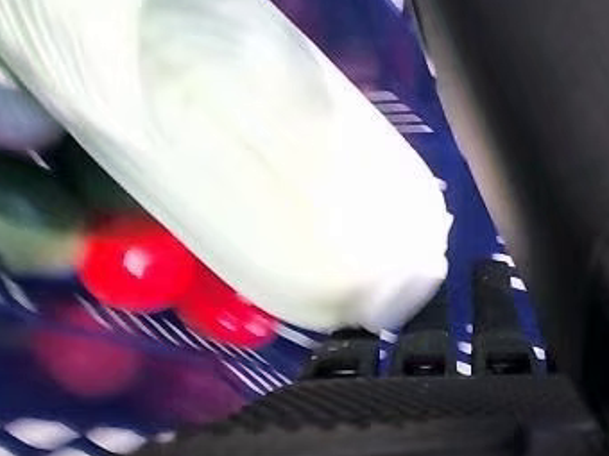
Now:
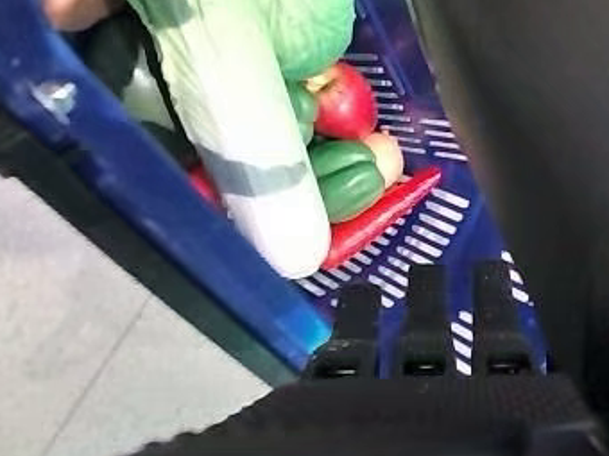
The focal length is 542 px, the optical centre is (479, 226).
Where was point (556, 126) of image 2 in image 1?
on the gripper
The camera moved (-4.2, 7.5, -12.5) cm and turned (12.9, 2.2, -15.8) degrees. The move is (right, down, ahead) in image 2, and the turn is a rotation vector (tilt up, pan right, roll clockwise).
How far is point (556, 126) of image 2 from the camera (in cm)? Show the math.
Same point in image 1: it moves with the camera, so can't triangulate
Estimated depth ≈ 5.9 cm
